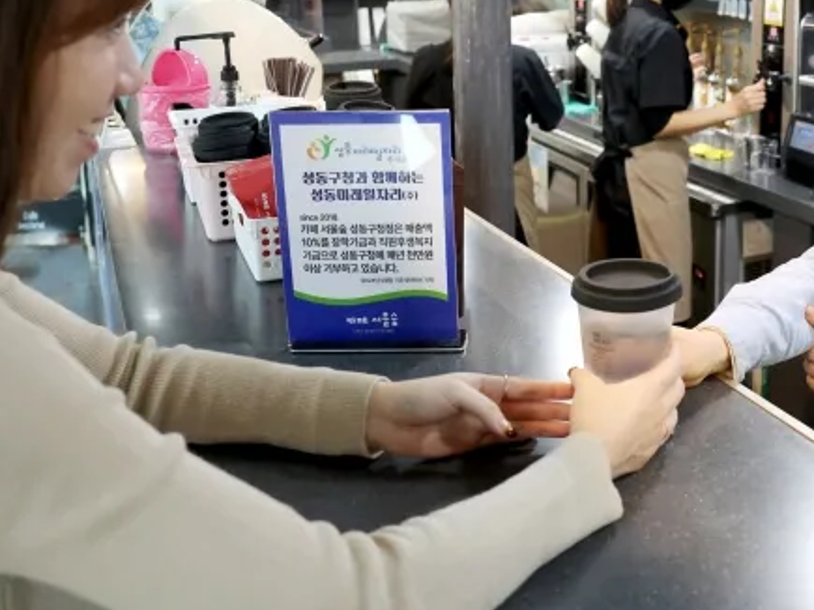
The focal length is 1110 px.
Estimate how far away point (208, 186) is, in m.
1.999
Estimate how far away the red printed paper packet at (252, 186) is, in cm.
174.5
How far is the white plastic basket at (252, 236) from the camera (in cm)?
175.3
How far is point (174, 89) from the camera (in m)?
2.770
